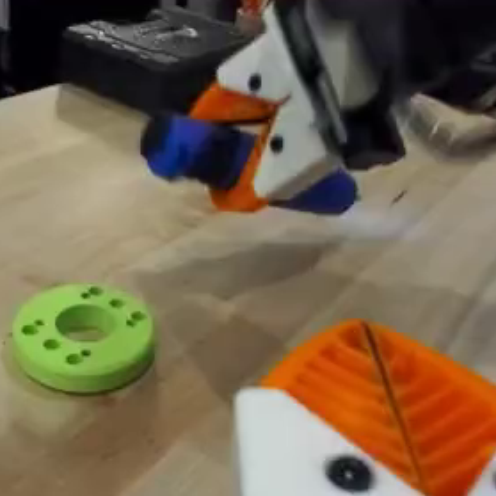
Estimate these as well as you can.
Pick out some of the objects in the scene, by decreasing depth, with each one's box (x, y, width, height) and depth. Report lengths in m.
- black box: [60, 9, 191, 103], 0.706 m
- green plastic disc: [11, 284, 144, 109], 0.419 m

